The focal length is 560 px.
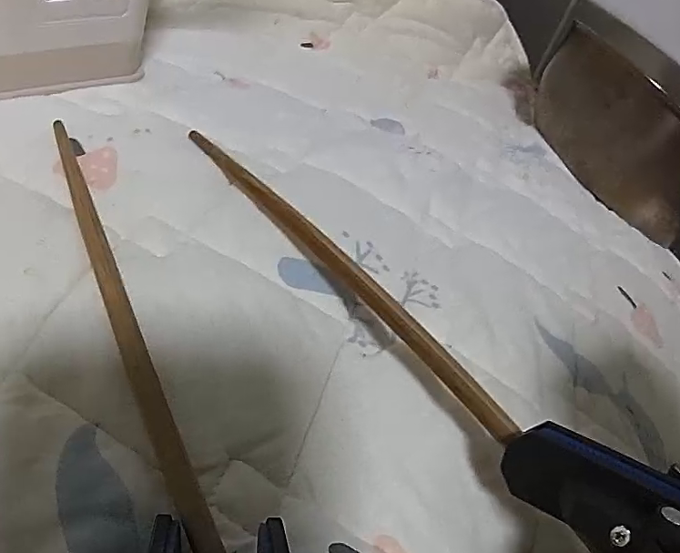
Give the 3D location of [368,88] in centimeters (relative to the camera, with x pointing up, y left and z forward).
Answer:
(11.8, -2.2, 34.1)

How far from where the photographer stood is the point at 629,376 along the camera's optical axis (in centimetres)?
22.5

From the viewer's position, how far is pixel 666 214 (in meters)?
0.34

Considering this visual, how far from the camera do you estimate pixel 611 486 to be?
0.12 m

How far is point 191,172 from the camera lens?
0.695 ft

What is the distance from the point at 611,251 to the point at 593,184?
7.1cm

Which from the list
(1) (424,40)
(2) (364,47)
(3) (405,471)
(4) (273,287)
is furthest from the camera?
(1) (424,40)

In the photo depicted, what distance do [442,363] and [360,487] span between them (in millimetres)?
51

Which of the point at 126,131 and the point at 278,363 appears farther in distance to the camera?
the point at 126,131

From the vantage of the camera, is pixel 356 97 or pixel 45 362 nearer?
pixel 45 362

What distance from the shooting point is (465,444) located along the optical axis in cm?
16.3

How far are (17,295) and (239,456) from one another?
8.0 centimetres

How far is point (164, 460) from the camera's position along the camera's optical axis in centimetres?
12.3

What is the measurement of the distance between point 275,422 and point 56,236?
0.09m

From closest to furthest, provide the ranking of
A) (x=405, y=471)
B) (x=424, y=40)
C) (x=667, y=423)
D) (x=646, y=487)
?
(x=646, y=487), (x=405, y=471), (x=667, y=423), (x=424, y=40)

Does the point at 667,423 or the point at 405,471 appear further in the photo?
the point at 667,423

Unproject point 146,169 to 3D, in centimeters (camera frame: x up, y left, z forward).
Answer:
(4.3, 7.2, 20.3)

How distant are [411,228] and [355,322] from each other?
6.9 cm

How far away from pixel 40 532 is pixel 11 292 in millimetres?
75

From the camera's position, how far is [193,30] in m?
0.32

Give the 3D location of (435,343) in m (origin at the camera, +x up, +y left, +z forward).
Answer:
(-0.020, -0.031, 0.179)

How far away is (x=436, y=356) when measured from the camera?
17.4cm

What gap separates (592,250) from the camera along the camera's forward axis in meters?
0.30
